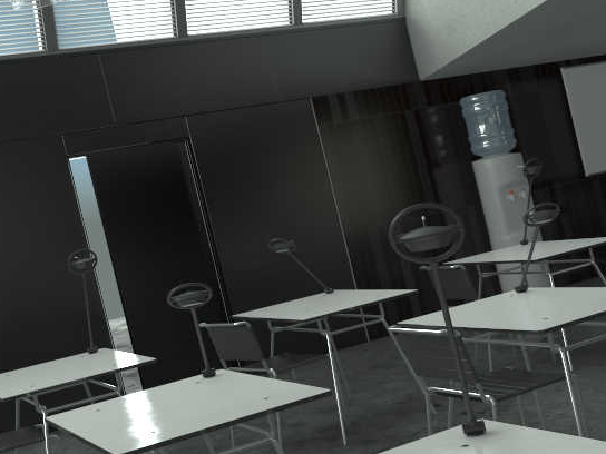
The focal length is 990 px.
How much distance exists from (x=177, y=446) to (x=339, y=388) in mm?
1029

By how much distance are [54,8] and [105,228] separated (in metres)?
1.59

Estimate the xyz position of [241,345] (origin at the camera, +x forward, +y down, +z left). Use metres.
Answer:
(5.01, 0.60, 0.31)

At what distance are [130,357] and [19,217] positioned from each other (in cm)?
238

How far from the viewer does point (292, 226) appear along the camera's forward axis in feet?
25.0

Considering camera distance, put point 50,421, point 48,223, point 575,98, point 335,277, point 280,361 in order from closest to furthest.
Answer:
1. point 50,421
2. point 280,361
3. point 48,223
4. point 335,277
5. point 575,98

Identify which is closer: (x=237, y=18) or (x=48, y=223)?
(x=48, y=223)

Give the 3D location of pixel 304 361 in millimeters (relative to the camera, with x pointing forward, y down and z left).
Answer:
(5105, 691, -8)

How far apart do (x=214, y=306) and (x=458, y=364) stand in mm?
5262

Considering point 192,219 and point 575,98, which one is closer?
point 192,219

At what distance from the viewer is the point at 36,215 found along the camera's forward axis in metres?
6.71

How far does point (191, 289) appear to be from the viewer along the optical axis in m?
7.17

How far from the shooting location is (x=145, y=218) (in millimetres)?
6946

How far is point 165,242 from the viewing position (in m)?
7.05

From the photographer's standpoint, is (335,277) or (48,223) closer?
(48,223)

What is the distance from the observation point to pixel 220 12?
746 centimetres

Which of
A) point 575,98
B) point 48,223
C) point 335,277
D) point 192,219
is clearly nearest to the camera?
point 48,223

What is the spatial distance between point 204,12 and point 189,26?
0.15 m

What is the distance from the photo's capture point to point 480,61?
8.16 meters

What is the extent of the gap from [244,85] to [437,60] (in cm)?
164

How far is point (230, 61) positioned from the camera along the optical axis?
7.47 meters

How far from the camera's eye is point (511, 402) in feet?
16.8

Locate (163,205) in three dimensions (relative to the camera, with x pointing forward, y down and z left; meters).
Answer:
(7.08, -0.16, 1.01)
